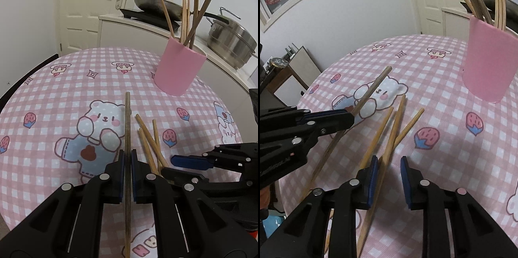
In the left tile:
### If you measured from the camera, how much farther would the door at column 79, row 25 be than the pink checked tablecloth at column 47, row 103?
26.5 in, approximately.

### Estimate depth: the pink cup at column 179, row 67.
I'd estimate 7.3 in.

### Roughly how far is the pink checked tablecloth at column 47, row 103 from the door at column 79, row 25 in the actual scene?
Around 49.9 in.

### What distance is the spot at column 172, row 48 from the camera at?
Around 6.7 in.

### Compare the spot at column 187, row 153 with the white counter at column 222, row 65: which one is closer to the camera?
The spot at column 187, row 153 is closer to the camera.

### What's the distance to the dark wooden chopstick at column 127, row 123 from the camera position?
It's roughly 6.4 in from the lens.

